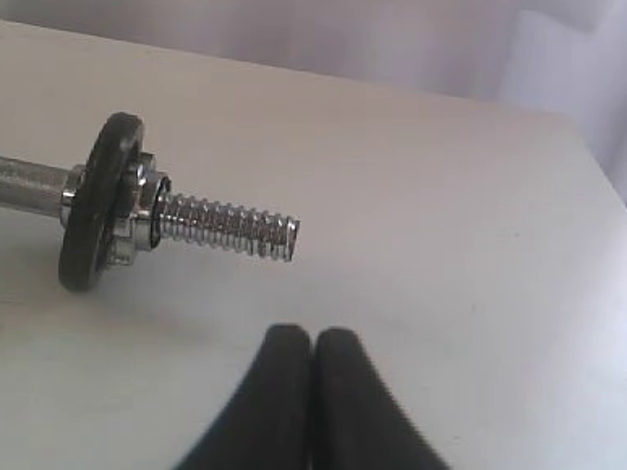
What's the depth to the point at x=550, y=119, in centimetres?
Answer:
73.5
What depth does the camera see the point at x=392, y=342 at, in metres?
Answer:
0.423
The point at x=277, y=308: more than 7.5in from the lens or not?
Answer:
yep
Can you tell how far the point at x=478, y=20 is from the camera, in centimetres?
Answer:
77.0
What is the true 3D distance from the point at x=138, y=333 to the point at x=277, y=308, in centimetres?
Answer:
7.5
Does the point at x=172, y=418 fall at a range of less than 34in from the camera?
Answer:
yep
